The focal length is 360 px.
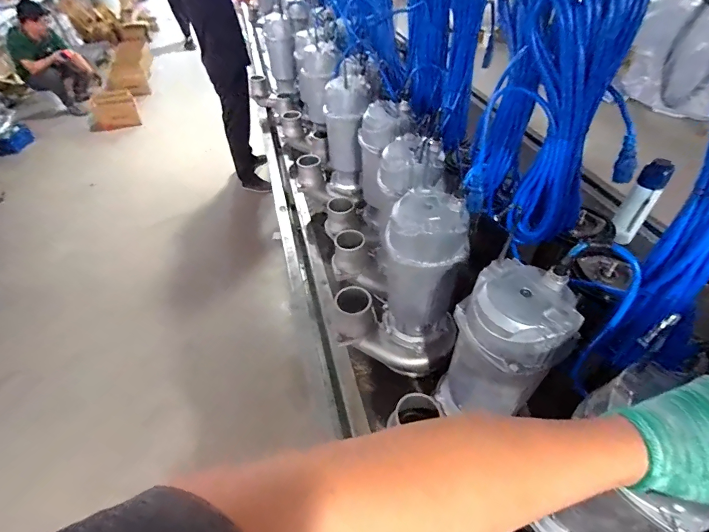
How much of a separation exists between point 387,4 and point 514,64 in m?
0.70

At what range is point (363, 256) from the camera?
900 mm

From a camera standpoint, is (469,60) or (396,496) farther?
(469,60)

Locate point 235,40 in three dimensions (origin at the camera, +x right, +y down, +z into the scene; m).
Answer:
(-0.777, -1.480, 2.391)

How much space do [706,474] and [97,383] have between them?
255.8 centimetres

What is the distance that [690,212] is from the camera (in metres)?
0.34

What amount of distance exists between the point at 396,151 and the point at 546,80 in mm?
279

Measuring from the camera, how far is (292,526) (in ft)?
0.57

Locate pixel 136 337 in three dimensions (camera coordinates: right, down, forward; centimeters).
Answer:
(-132.7, 43.6, 221.5)

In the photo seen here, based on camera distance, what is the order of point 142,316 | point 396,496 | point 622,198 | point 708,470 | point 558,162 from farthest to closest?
point 142,316, point 622,198, point 558,162, point 708,470, point 396,496

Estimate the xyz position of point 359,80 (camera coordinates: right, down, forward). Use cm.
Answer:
(1.3, -48.7, 95.9)

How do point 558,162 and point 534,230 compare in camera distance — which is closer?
point 558,162

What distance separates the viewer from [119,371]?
2149 mm

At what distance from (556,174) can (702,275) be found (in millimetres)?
225

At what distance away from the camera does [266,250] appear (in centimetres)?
279.0

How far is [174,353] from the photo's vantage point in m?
2.26

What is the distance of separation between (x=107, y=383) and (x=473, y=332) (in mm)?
2368

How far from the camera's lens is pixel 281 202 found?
4.156 feet

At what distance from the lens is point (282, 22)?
1550 millimetres

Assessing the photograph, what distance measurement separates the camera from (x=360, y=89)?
36.72 inches

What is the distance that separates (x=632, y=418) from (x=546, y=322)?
0.14 meters

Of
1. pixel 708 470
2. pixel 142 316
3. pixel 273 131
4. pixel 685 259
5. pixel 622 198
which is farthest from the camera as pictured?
pixel 142 316

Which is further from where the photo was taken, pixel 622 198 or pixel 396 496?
pixel 622 198
